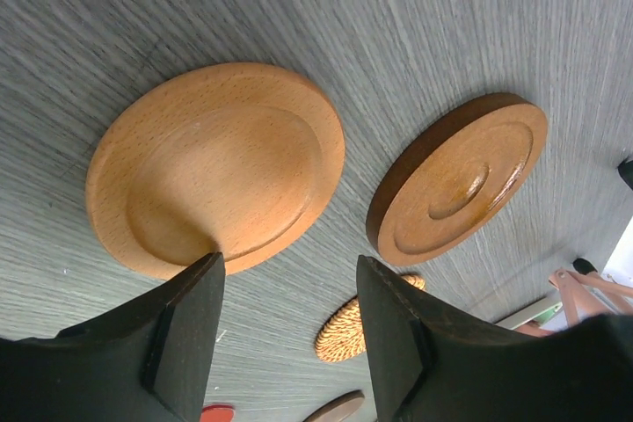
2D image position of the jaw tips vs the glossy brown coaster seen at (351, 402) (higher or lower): higher
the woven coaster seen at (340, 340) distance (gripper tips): 15.7cm
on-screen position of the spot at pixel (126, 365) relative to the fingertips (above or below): below
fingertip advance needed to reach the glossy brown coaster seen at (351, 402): 3.0cm
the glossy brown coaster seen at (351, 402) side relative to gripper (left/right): right
